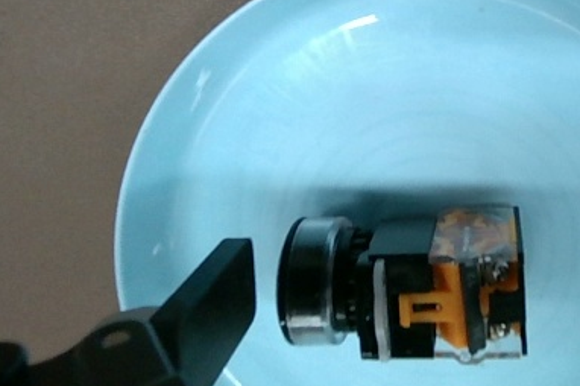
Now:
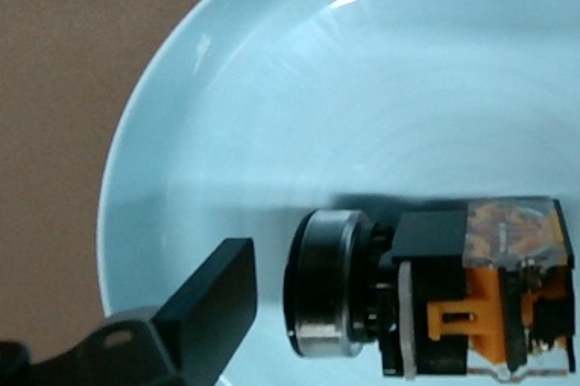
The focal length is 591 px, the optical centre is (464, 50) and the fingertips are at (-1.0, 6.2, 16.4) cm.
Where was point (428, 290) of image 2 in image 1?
[400, 284]
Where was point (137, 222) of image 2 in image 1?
[150, 224]
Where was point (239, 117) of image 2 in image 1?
[238, 135]
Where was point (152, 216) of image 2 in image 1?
[164, 219]
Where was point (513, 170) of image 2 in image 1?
[478, 178]
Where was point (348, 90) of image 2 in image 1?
[334, 110]
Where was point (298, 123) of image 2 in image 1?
[291, 139]
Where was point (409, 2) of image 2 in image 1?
[385, 35]
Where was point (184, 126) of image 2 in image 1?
[191, 144]
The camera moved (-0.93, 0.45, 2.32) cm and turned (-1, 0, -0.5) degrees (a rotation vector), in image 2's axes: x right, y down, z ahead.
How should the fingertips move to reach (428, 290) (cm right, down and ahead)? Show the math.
Same point in image 1: (400, 284)
Lens distortion: small
Without the rotation = (400, 284) rotated by (1, 0, 0.5) degrees = (398, 272)
Shift in x = 398 - 428 = -30 px
Pixels from centre = 398 - 464 = -66 px
Depth = (focal length × move right - pixels from centre × move ahead) / shift = (591 × (-0.93) - (-66) × 2.32) / (-30) = (-549.63 - (-153.12)) / (-30) = -396.51 / (-30) = 13.2 cm
Right of the camera = (x - centre x) × depth / focal length = (428 - 464) × 13.2 / 591 = -0.8 cm
Down from the camera = (y - centre y) × depth / focal length = (290 - 50) × 13.2 / 591 = 5.4 cm
From the fingertips = (right, down, depth) - fingertips = (-0.8, 5.4, 13.2) - (-1.0, 6.2, 16.4) = (0.2, -0.8, -3.2) cm
Would closing now pinch that exact spot? maybe
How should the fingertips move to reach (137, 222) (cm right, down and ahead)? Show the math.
Same point in image 1: (150, 224)
Lens distortion: small, but there's too little parallax to triangulate reliably
Estimated depth ≈ 15.1 cm
Right of the camera = (x - centre x) × depth / focal length = (137 - 464) × 15.1 / 591 = -8.4 cm
Down from the camera = (y - centre y) × depth / focal length = (222 - 50) × 15.1 / 591 = 4.4 cm
From the fingertips = (right, down, depth) - fingertips = (-8.4, 4.4, 15.1) - (-1.0, 6.2, 16.4) = (-7.4, -1.8, -1.3) cm
Would closing now pinch that exact spot? no
